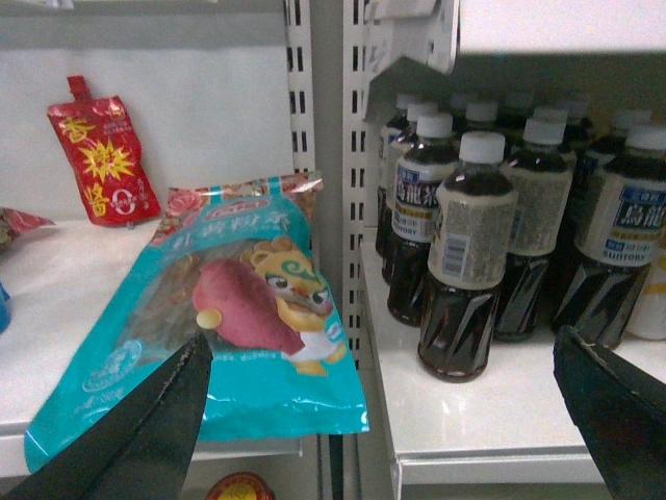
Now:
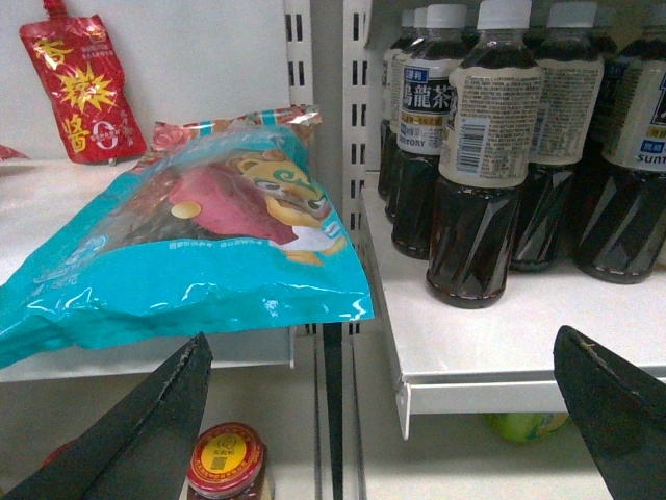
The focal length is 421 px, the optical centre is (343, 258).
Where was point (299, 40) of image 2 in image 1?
[302, 112]
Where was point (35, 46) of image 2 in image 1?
[61, 123]
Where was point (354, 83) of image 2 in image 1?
[353, 150]
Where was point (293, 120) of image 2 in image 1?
[297, 188]
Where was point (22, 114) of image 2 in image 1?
[47, 182]
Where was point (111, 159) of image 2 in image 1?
[129, 223]
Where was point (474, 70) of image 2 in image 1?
[456, 195]
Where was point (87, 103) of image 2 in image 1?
[108, 173]
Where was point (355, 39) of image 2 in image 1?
[354, 112]
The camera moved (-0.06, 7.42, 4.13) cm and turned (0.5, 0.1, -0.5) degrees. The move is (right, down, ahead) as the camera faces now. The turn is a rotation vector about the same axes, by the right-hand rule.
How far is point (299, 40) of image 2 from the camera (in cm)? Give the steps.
Same point in image 1: (302, 112)
Lens distortion: small
Without the rotation = (302, 112) rotated by (-0.5, -0.1, 0.5) degrees = (303, 116)
Disparity in y = 116 - 40 = 76 px
Pixels from centre = 116 - 258 = -142 px
Depth = (focal length · move down - pixels from centre · move ahead) / disparity = (421 · 7.42 - (-142) · 4.13) / 76 = (3123.82 - (-586.46)) / 76 = 3710.28 / 76 = 48.8 cm
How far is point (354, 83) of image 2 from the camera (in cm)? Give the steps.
Same point in image 1: (353, 150)
Lens distortion: small
Without the rotation = (353, 150) rotated by (-0.5, -0.1, 0.5) degrees = (353, 154)
Disparity in y = 154 - 83 = 71 px
Pixels from centre = 154 - 258 = -104 px
Depth = (focal length · move down - pixels from centre · move ahead) / disparity = (421 · 7.42 - (-104) · 4.13) / 71 = (3123.82 - (-429.52)) / 71 = 3553.34 / 71 = 50.0 cm
